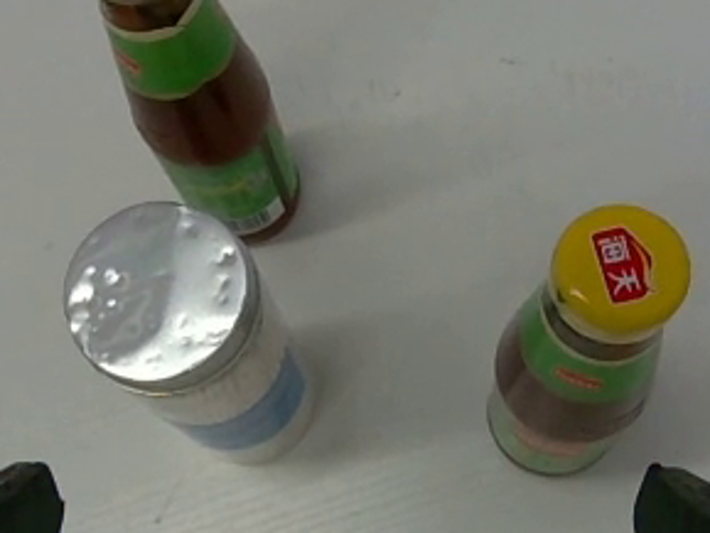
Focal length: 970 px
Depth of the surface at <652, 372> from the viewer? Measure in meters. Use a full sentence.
The distance between the lens and the surface at <652, 372> is 0.286 meters.
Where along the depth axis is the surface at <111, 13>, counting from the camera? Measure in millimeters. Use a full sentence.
The range from the camera to the surface at <111, 13> is 301 millimeters.
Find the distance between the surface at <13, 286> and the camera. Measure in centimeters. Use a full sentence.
Measured from the camera, the surface at <13, 286> is 45.1 centimeters away.
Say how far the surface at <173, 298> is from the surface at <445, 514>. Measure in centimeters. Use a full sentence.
As the crow flies, the surface at <173, 298> to the surface at <445, 514> is 17.2 centimeters.
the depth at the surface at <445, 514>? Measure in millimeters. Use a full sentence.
The surface at <445, 514> sits 397 millimeters from the camera.
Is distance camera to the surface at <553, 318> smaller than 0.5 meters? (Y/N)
Y
